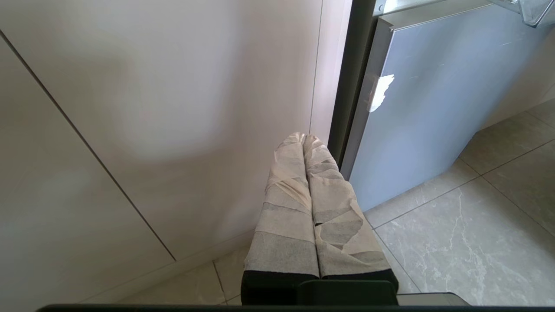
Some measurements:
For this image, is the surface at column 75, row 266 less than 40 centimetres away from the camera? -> no
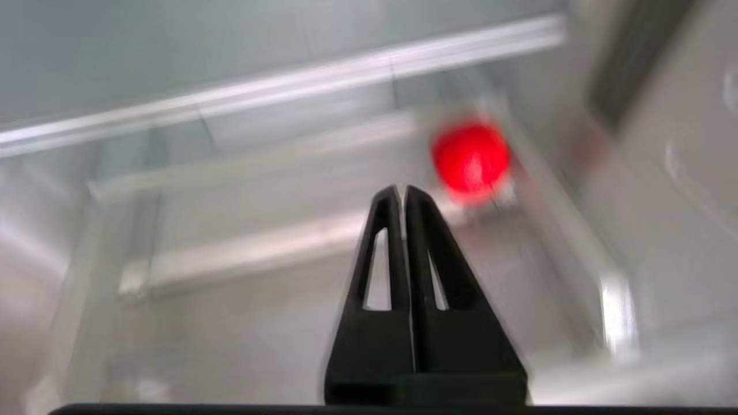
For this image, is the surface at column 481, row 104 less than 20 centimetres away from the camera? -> no
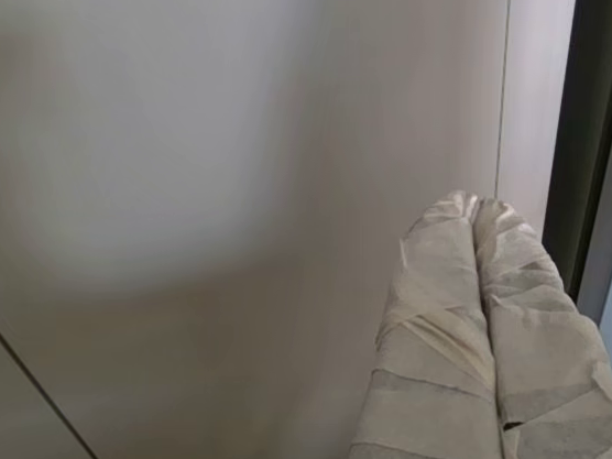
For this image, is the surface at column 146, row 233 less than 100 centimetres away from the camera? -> yes
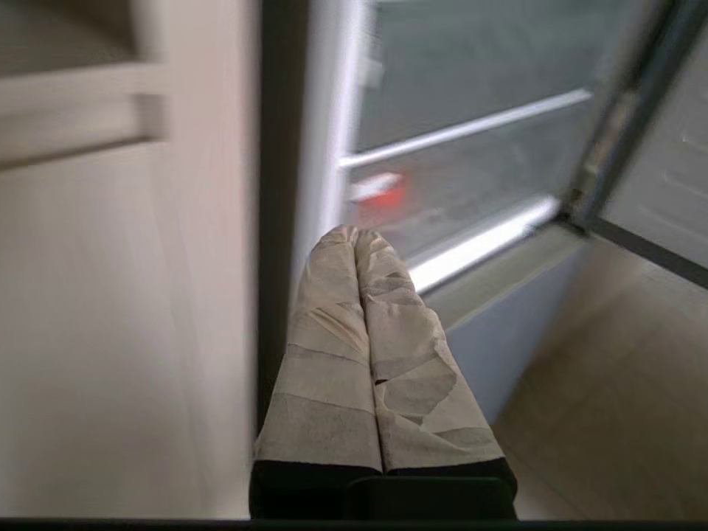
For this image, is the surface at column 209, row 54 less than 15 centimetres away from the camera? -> no
